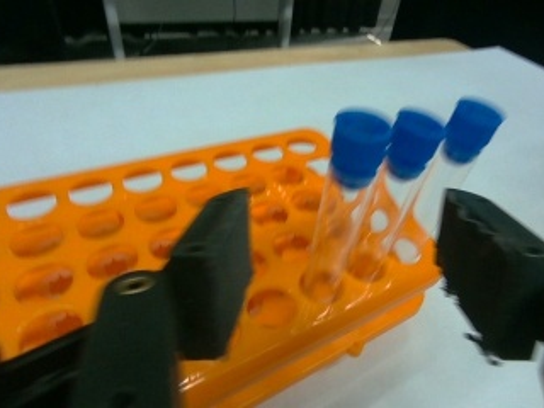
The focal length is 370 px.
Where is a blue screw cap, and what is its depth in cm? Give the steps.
Position in the image: (362, 135)
Edge pixels: (357, 188), (363, 112)
Apparent size = sqrt((363 - 357)**2 + (188 - 112)**2) = 76 px
Real size ~ 2.2 cm
Depth = focal length * real size / apparent size = 370 * 2.2 / 76 = 10.7 cm
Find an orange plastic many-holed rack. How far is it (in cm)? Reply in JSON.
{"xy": [50, 235], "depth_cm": 14.9}
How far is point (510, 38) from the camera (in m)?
1.082
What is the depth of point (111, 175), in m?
0.176
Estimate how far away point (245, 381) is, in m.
0.124
